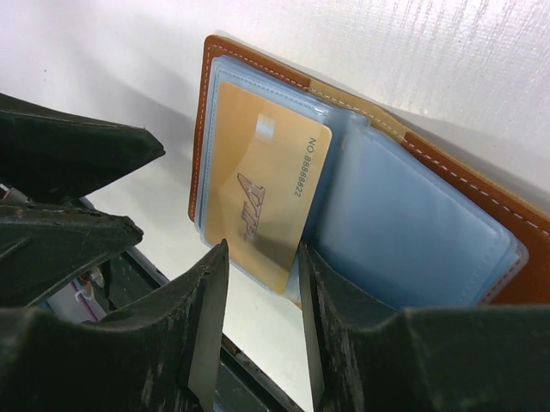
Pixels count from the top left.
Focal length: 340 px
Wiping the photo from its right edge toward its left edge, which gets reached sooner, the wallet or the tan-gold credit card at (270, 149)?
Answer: The wallet.
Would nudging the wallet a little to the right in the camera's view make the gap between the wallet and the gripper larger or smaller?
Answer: Larger.
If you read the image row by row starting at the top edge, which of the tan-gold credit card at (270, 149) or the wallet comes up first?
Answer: The tan-gold credit card.
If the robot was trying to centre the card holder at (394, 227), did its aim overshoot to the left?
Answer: Yes.
